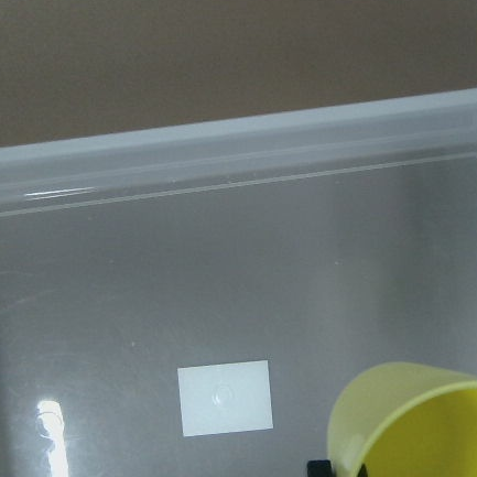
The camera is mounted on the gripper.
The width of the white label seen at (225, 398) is 4.6 centimeters.
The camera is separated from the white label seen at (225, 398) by 25.8 centimeters.
